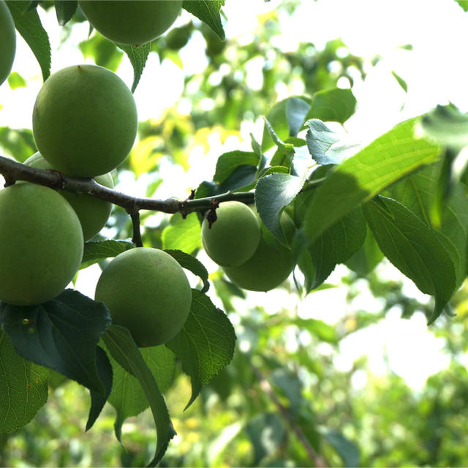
The real-world width of the unripe green fruit @ 85,121 is close to 3.9 centimetres.
The distance between the lens and the green leaf @ 368,175 is 26.6 centimetres.
The camera's distance to the unripe green fruit @ 85,121 comes out to 32.0 centimetres.
Looking through the camera, the cluster of green plums @ 248,247 is about 36.8 centimetres away.
Straight-line distance, the unripe green fruit @ 85,121 to the green leaf @ 368,175: 11.3 centimetres.
